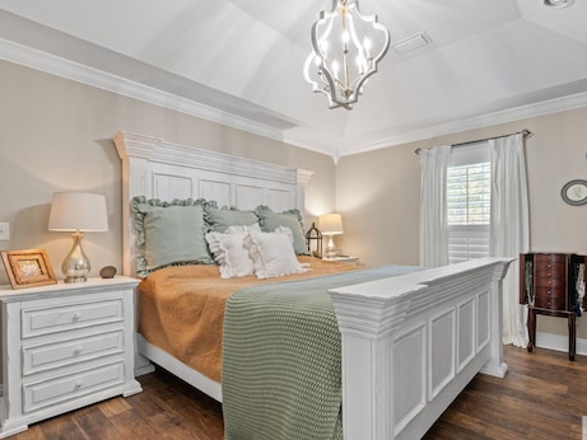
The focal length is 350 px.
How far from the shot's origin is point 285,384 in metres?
1.39

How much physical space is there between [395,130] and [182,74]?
2560mm

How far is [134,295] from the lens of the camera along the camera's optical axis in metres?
2.73

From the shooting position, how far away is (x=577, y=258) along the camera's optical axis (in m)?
3.01

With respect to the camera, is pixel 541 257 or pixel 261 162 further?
pixel 261 162

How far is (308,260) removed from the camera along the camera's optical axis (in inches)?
139

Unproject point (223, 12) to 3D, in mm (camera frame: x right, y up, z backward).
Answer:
(-506, 1514, -2592)

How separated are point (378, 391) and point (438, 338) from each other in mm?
759

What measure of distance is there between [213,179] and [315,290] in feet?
6.66

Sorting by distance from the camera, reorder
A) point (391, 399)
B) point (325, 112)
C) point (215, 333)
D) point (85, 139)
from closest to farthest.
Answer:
1. point (391, 399)
2. point (215, 333)
3. point (85, 139)
4. point (325, 112)

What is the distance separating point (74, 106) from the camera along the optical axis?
107 inches

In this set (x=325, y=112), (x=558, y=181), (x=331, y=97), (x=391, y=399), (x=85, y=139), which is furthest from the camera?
(x=325, y=112)

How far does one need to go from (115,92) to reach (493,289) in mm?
3386

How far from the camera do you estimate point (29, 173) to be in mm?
2482

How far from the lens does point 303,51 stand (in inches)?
127

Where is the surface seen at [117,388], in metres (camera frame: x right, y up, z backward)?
(-1.18, -1.14, -2.35)

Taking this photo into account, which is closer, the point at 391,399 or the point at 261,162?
the point at 391,399

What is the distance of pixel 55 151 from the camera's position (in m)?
2.60

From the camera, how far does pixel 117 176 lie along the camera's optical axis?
115 inches

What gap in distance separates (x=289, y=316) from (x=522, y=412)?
1.70m

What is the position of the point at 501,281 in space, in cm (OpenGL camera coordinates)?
(158, -47, -260)

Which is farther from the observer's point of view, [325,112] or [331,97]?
[325,112]

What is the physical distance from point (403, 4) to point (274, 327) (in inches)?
97.8
